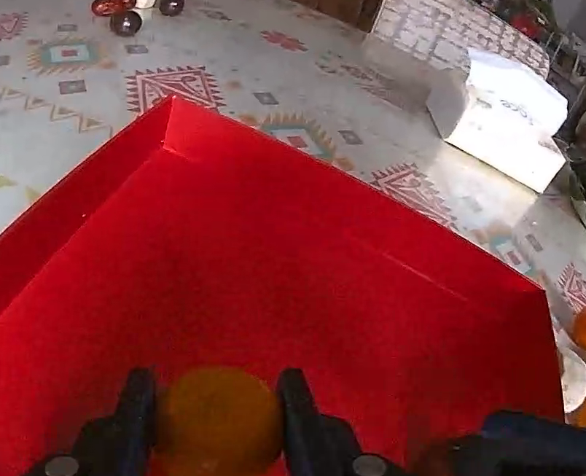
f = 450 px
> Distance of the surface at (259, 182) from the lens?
23.9 cm.
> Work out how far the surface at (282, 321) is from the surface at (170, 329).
4.8 cm.
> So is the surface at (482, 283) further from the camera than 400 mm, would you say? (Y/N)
N.
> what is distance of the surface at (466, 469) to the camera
11.9 cm.
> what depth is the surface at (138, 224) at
19.3 cm.
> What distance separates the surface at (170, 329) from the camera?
16.2 cm.
